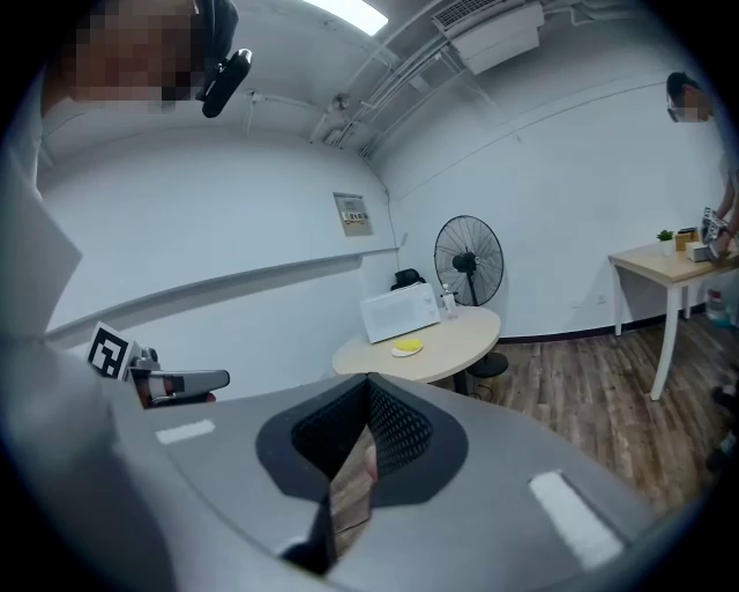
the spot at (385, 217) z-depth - 2.3 m
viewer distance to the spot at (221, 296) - 1.2 m
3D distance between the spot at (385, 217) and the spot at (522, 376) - 2.4 m
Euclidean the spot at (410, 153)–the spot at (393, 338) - 2.3 m
